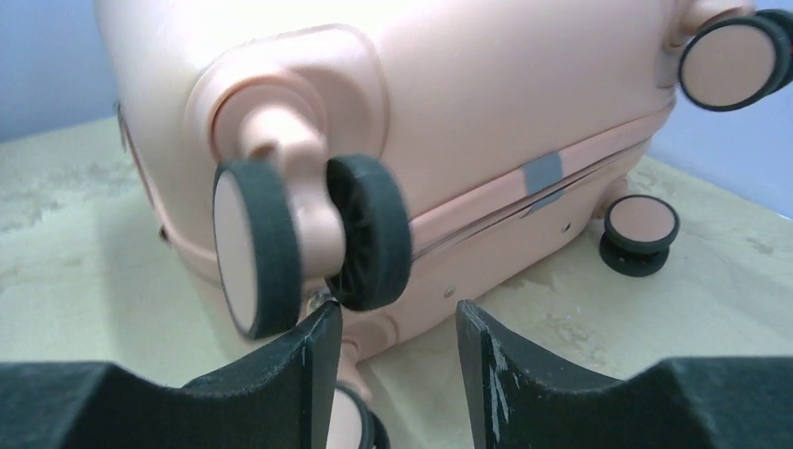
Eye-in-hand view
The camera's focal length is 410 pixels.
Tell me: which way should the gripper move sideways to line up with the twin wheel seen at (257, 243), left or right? Left
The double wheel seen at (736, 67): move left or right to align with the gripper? Left
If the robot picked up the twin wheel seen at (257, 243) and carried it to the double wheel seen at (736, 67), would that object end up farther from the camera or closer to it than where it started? Farther
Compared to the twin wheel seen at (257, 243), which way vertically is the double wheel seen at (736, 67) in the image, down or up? Up
